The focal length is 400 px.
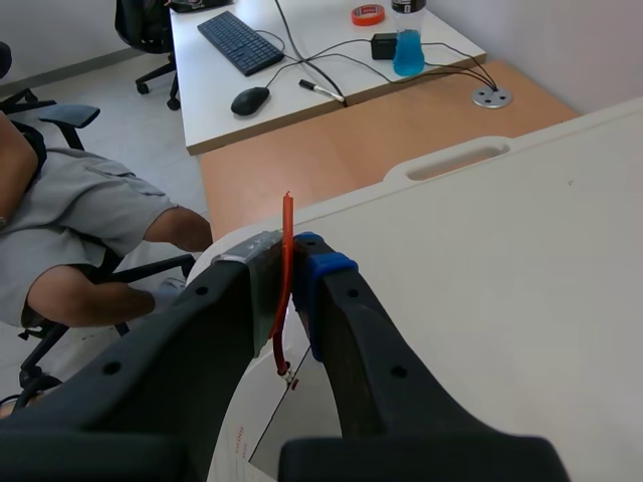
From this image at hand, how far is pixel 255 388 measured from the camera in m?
0.267

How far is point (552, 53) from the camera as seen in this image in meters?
0.723

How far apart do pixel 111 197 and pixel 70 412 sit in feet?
3.447

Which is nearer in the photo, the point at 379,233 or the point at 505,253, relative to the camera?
the point at 505,253

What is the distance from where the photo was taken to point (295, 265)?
11.8 centimetres

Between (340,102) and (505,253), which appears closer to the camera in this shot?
(505,253)

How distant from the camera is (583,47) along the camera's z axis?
0.658m

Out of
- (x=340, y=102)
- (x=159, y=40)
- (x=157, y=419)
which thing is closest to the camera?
(x=157, y=419)

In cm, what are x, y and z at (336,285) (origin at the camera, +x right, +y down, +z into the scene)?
(0.2, 1.1, 9.4)

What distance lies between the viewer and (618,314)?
0.838ft

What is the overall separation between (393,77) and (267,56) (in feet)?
1.074

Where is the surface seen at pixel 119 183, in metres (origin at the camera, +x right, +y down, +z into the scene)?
(-0.529, -0.141, 0.990)

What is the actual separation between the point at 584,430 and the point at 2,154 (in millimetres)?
1138

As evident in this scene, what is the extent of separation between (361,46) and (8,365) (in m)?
1.570

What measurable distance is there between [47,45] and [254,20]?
6.871 ft

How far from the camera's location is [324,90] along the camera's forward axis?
849 mm

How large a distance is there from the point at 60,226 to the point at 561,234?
1.061 meters

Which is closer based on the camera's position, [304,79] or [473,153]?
[473,153]

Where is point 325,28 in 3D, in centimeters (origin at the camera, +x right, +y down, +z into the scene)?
(-0.7, -56.3, 104.5)

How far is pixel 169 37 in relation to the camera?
1.985 m

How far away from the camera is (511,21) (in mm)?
788

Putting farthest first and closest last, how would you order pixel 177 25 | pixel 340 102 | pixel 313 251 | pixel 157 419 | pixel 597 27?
1. pixel 177 25
2. pixel 340 102
3. pixel 597 27
4. pixel 313 251
5. pixel 157 419

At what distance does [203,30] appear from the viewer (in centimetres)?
114.2
